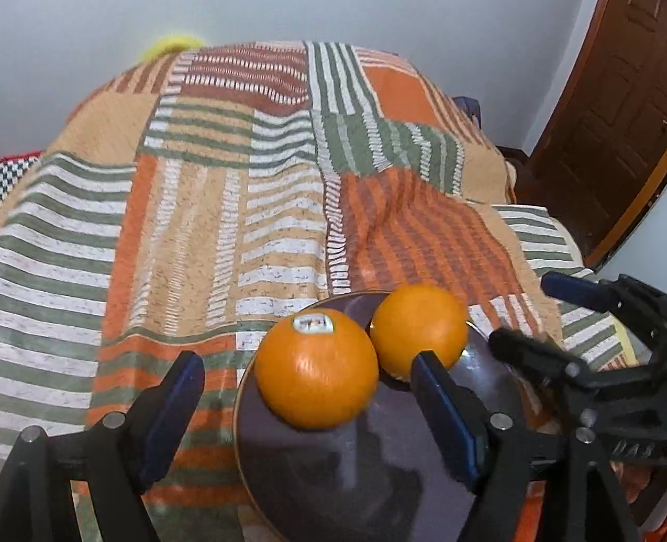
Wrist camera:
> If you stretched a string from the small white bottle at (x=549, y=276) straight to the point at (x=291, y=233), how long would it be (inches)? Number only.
No small white bottle visible
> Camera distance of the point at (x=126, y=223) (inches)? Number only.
9.2
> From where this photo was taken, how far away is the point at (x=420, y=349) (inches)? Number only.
7.1
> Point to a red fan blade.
Red fan blade not visible
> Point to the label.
(x=314, y=323)
